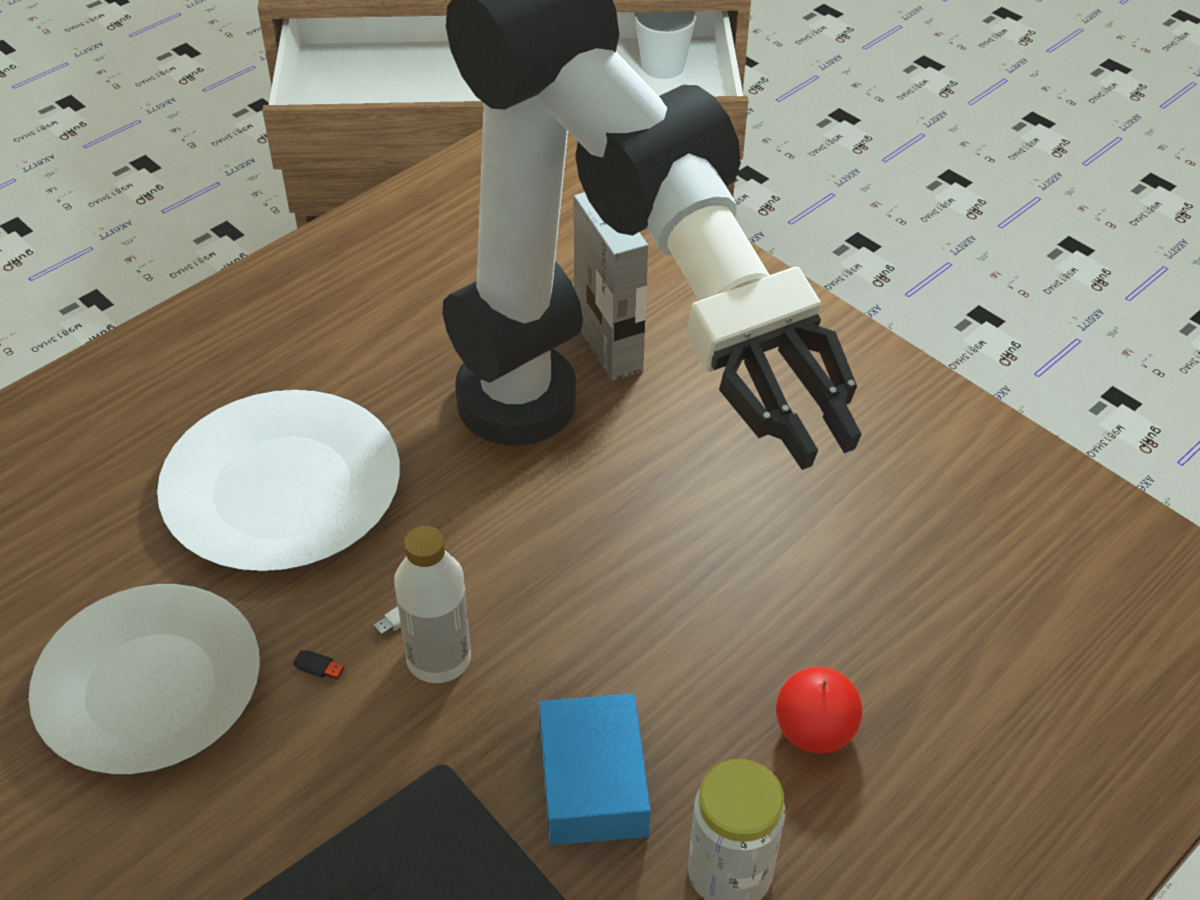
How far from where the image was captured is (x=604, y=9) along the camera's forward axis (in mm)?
1097

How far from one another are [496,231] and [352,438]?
280 millimetres

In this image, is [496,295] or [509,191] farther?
[496,295]

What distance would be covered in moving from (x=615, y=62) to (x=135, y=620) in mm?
610

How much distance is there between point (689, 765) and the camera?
1.196m

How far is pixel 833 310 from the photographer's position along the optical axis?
1.554 m

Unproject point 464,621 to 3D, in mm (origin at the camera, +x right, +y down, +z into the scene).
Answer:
(-109, 138, 1213)

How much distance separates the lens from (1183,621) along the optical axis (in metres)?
1.293

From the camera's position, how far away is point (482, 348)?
1.343 meters

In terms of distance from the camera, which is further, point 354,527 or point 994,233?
point 994,233

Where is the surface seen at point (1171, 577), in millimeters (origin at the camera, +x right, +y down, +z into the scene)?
(501, 112, 1325)

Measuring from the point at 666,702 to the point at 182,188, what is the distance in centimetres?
196.8

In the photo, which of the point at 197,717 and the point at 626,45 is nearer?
the point at 197,717

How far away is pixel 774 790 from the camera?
1050 millimetres

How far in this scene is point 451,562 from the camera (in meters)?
1.174

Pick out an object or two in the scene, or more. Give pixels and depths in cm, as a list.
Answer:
- plate (278, 480): 138.8 cm

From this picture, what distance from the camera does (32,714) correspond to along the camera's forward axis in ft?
3.929

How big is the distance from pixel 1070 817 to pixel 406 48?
1586 mm
